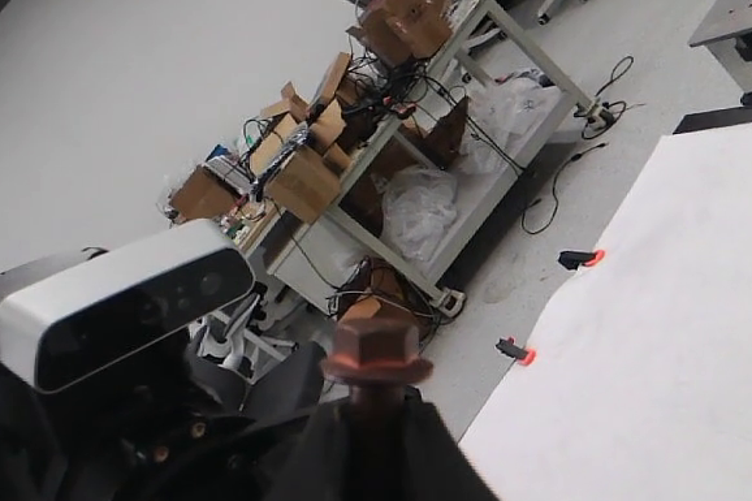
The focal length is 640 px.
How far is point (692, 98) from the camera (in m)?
1.760
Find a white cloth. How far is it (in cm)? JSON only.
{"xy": [630, 446], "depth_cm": 47.7}
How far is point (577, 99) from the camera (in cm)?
205.8
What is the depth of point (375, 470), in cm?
10.4
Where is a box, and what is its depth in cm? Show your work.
Position in the image: (303, 186)
Edge pixels: (282, 165), (327, 204)
Size in pixels = √((327 − 282)² + (204 − 165)²) = 60 px
Real size ≈ 18.4 cm
Distance = focal length × real size / size in pixels = 640 × 18.4 / 60 = 196.3 cm
